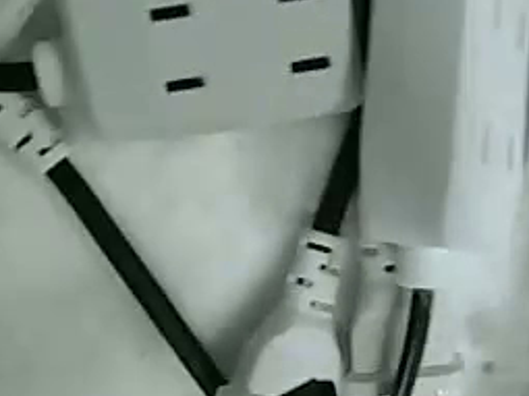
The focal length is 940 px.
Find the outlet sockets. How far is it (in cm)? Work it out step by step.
Location: (200, 69)
Opposite edges: (67, 66), (351, 27)
Size in pixels = √((351 - 67)² + (66 - 27)²) = 287 px
Actual size ≈ 4.9 cm
Distance from the camera = focal length × actual size / size in pixels = 940 × 4.9 / 287 = 16.0 cm
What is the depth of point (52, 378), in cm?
18.9
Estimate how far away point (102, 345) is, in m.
0.188
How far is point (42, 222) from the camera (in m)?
0.183
